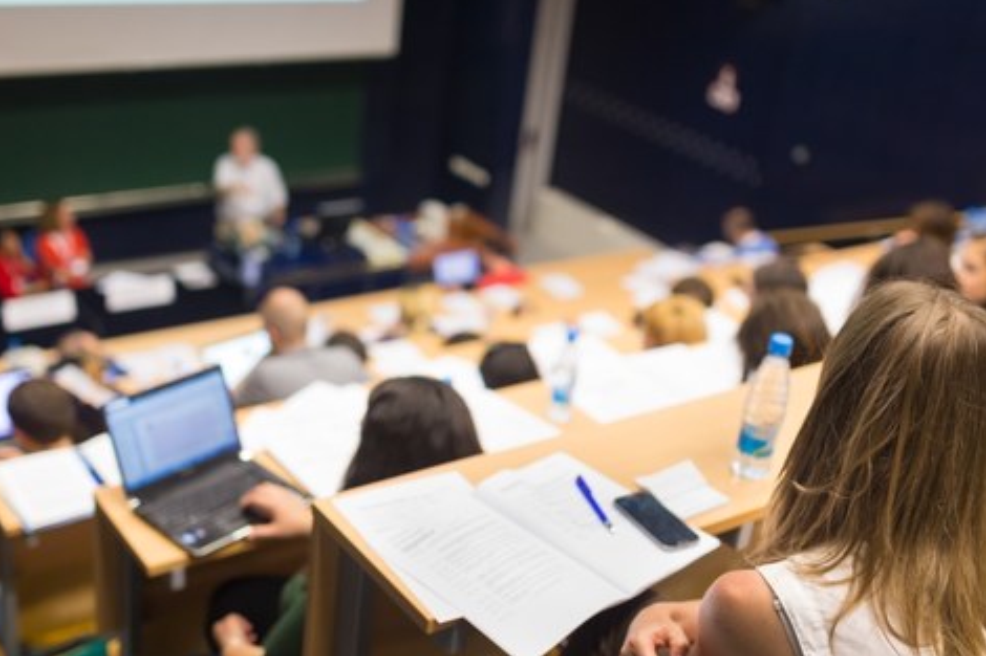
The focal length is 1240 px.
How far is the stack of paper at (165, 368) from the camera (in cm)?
539.8
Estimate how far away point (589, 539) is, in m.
1.904
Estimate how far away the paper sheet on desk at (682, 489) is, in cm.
202.3
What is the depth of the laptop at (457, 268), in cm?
663.7
